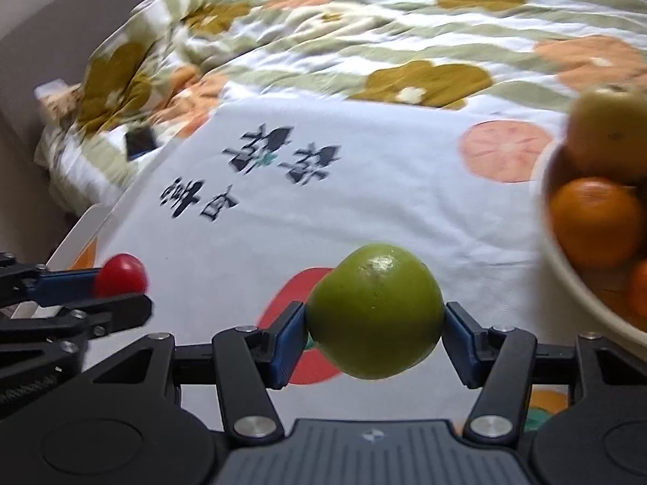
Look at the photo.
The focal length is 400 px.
The distance between the lens and the green apple at (374, 315) is 11.9 cm.
Side to side, the width of the green apple at (374, 315) is about 4.5 cm.
The segment joining the green apple at (374, 315) and the tomato at (121, 275) has a length of 13.4 cm.
